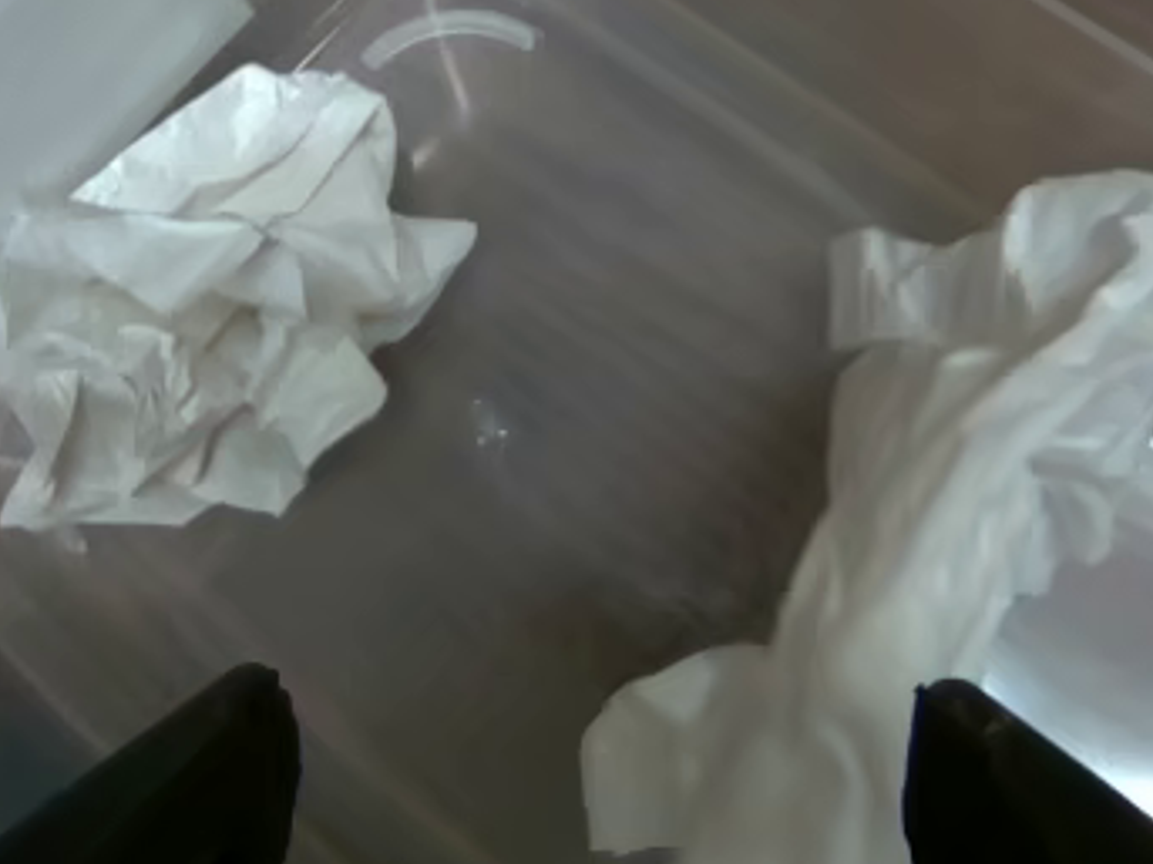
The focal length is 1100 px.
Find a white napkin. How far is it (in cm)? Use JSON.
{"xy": [173, 304], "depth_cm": 15.6}
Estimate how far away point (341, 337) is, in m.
0.20
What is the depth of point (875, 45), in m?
0.19
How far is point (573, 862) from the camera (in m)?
0.20
